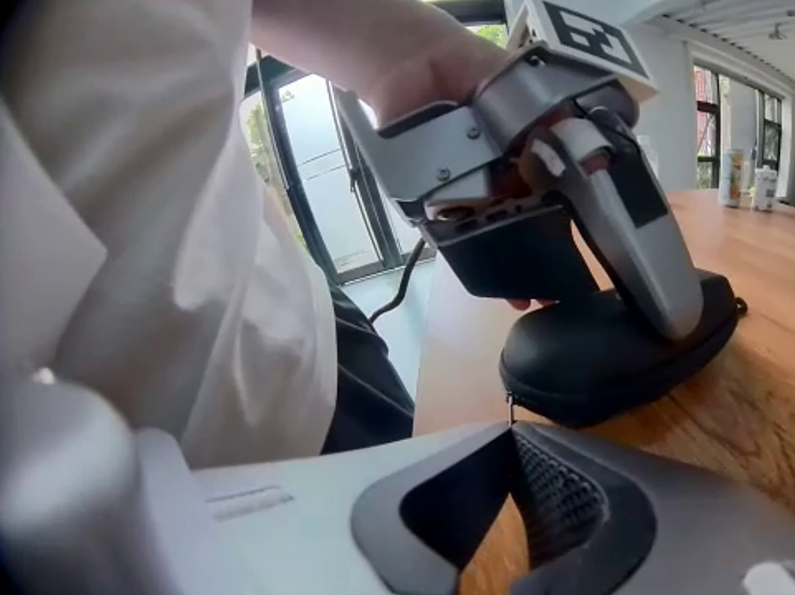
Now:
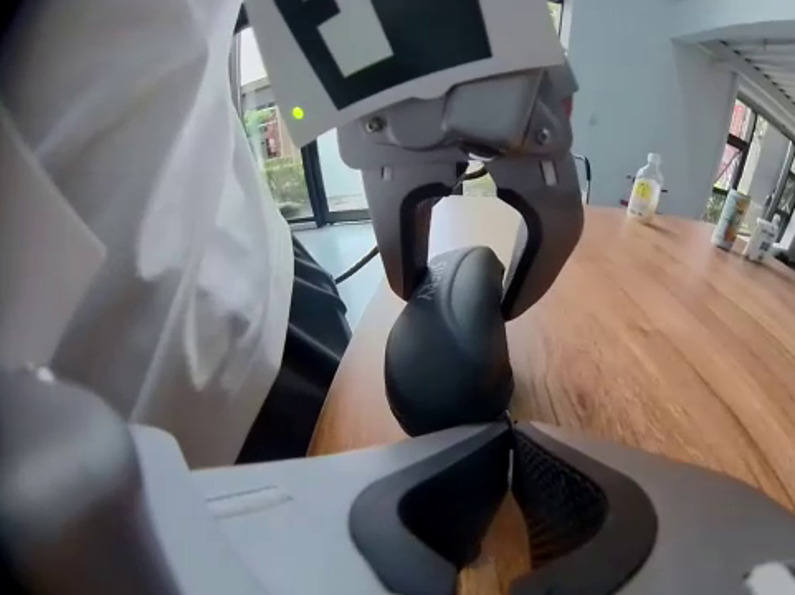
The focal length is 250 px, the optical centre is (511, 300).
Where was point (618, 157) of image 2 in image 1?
hidden
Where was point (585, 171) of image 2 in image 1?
hidden
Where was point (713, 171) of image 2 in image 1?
[693, 141]
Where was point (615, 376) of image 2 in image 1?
hidden
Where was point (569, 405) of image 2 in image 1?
hidden
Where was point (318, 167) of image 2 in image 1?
[317, 232]
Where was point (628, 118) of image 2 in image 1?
hidden
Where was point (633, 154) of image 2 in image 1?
hidden
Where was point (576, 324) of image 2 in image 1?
hidden
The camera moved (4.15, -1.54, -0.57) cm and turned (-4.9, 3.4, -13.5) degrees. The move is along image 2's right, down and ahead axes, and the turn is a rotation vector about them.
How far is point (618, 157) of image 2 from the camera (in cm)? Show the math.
Match in image 1: hidden, so can't triangulate
Depth by eye ≈ 208.4 cm
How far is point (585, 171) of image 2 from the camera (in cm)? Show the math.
Match in image 1: hidden, so can't triangulate
Depth by eye ≈ 193.0 cm
